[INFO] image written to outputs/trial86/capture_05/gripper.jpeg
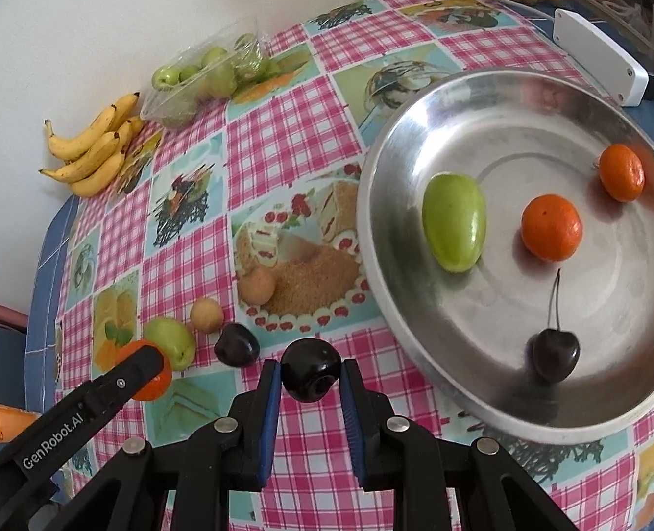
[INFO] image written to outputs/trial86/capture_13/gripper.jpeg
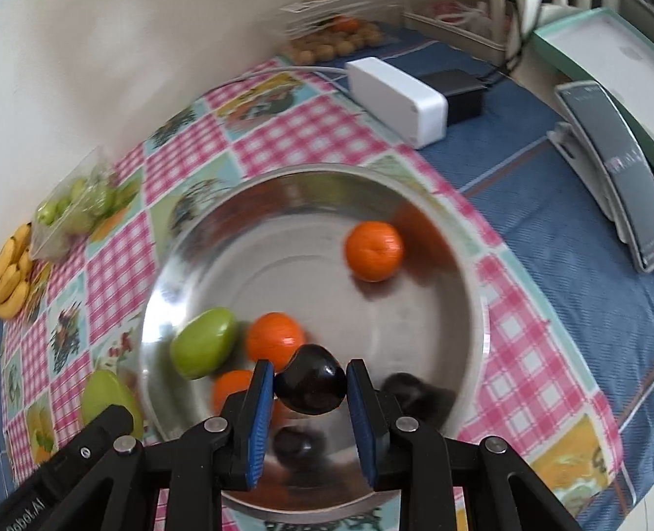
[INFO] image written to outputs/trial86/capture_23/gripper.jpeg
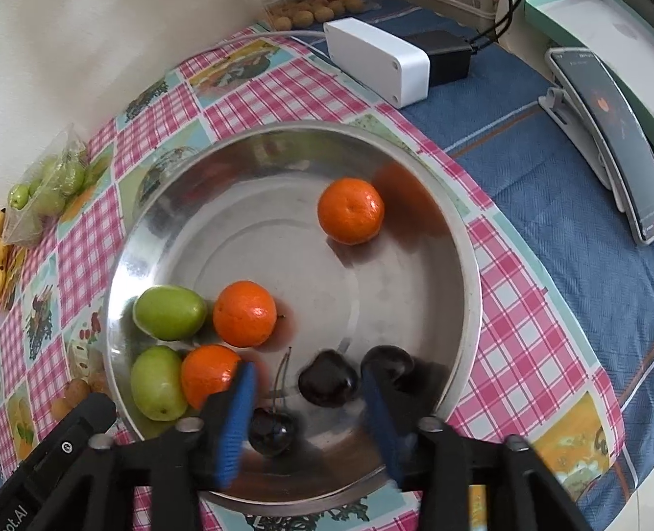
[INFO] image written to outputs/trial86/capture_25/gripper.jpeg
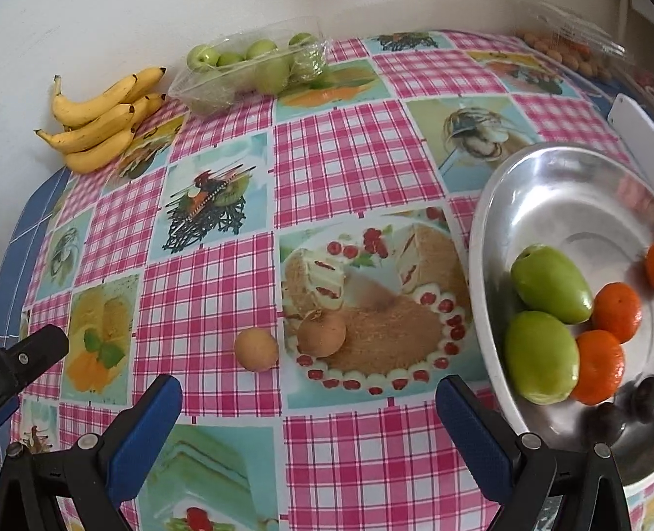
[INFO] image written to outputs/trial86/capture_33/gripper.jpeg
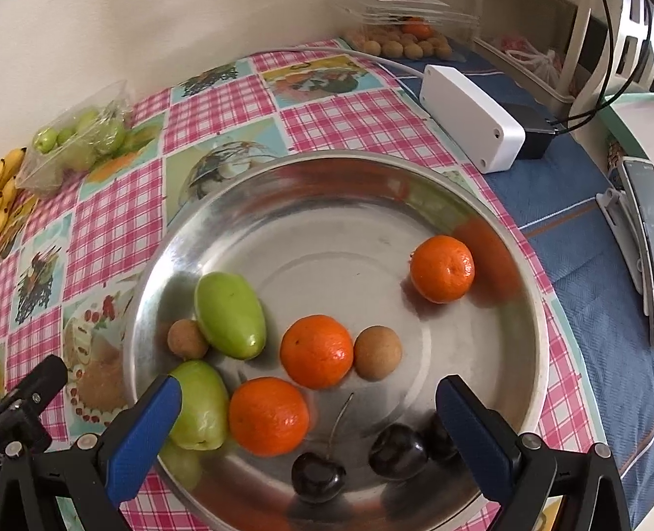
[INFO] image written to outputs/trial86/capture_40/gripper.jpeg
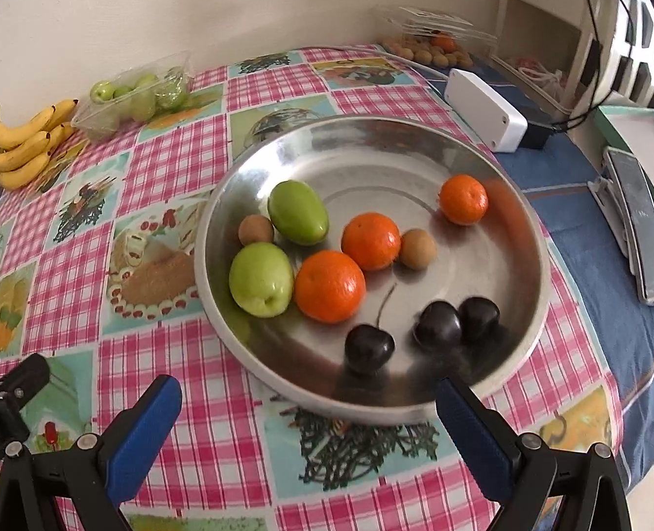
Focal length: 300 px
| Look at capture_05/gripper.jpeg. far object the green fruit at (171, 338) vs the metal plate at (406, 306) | green fruit |
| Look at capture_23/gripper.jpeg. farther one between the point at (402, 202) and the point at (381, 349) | point at (402, 202) |
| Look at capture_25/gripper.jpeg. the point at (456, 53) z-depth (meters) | 0.286 |
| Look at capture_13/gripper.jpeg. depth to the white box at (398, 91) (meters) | 0.209 |
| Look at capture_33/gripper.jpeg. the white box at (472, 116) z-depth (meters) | 0.202 |
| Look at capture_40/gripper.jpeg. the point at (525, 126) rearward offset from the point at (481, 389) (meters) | 0.106 |
